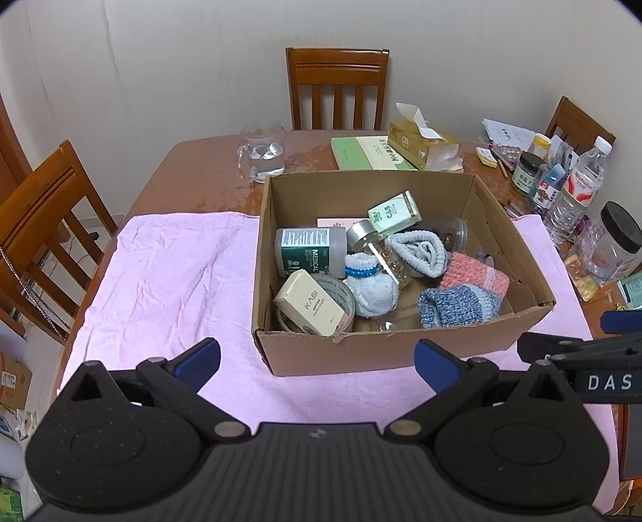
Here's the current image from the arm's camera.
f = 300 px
Pick the nearer of the surface at x=178, y=173 and the surface at x=451, y=412.
(A) the surface at x=451, y=412
(B) the surface at x=178, y=173
A
what is the distance from camera to the surface at x=241, y=57 minus the distance to the surface at x=138, y=351
(A) 130.1 centimeters
(B) 280.4 centimeters
(C) 604.4 centimeters
(D) 60.3 centimeters
D
The surface at x=494, y=50 and the surface at x=548, y=135: which one is nearer to the camera?
(A) the surface at x=548, y=135
(B) the surface at x=494, y=50
B
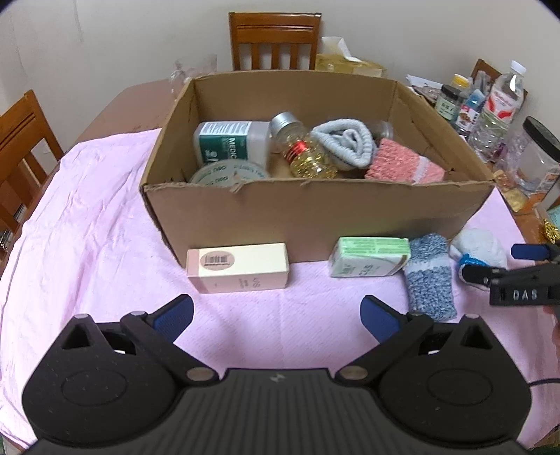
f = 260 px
Pick the nearer of the surface at x=346, y=50 and the surface at x=144, y=247.
(A) the surface at x=346, y=50
(B) the surface at x=144, y=247
B
what is the distance from camera to the surface at x=306, y=44 minus the distance to the surface at x=366, y=307
(A) 53.7 centimeters
(B) 76.4 centimeters
B
The surface at x=253, y=418 and the surface at x=442, y=214: which one is nearer to the camera?
(A) the surface at x=442, y=214
(B) the surface at x=253, y=418
B
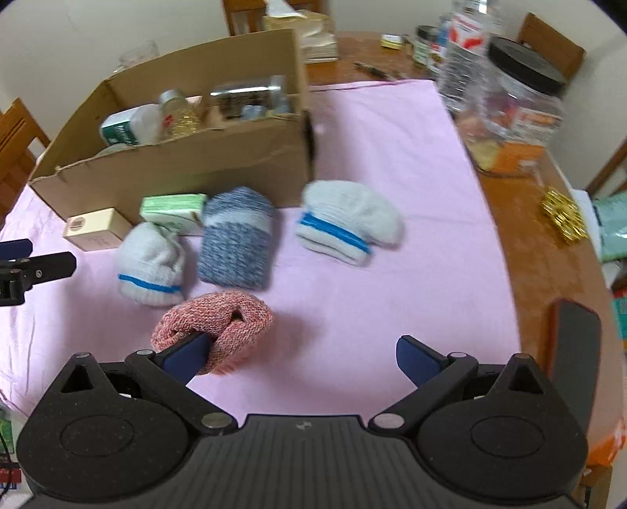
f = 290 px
Pick the nearer of the surface at x=506, y=384 and the surface at x=326, y=213.
(A) the surface at x=506, y=384
(B) the surface at x=326, y=213
A
what is the distance from camera to the surface at x=381, y=100 minus the distance to the surface at x=248, y=303
(A) 13.7 centimeters
(B) 27.2 centimeters
(C) 19.4 centimeters
C
